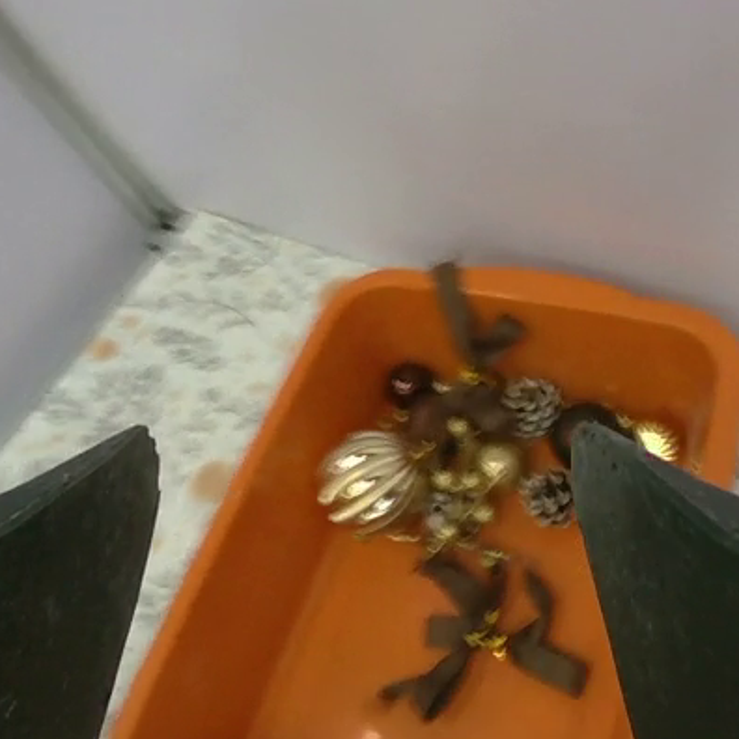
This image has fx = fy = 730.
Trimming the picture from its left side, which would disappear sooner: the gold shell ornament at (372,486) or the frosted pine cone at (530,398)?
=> the gold shell ornament
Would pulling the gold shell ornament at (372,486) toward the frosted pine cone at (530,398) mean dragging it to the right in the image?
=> yes
